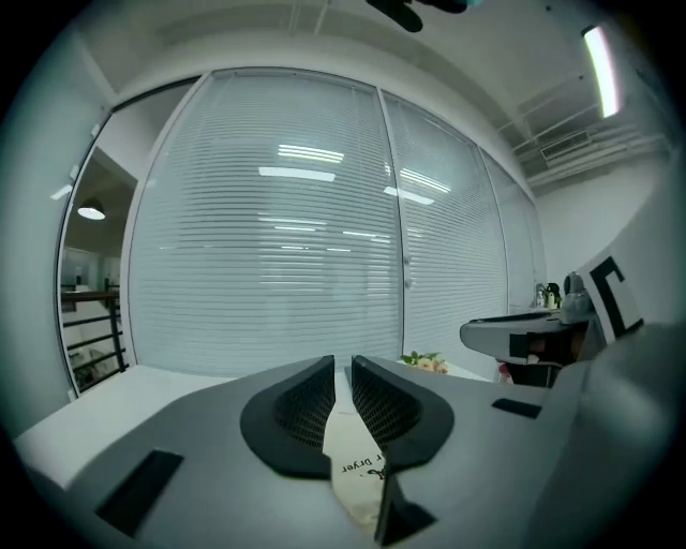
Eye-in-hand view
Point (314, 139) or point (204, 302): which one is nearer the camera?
Point (204, 302)
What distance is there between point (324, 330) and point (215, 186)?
0.662 metres
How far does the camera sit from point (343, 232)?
0.586 metres
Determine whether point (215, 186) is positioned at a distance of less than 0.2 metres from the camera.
No
